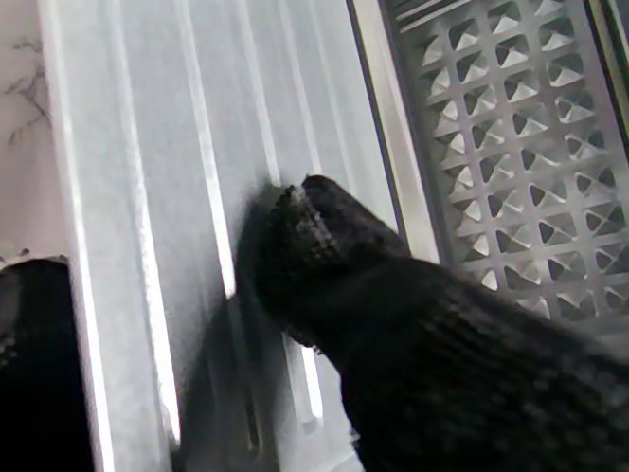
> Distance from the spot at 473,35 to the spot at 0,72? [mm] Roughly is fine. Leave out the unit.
278
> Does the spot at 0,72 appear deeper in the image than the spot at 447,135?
No.
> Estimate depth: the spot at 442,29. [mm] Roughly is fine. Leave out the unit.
348
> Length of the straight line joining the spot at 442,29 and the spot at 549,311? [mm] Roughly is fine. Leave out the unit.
177
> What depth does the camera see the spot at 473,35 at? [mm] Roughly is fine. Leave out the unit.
343
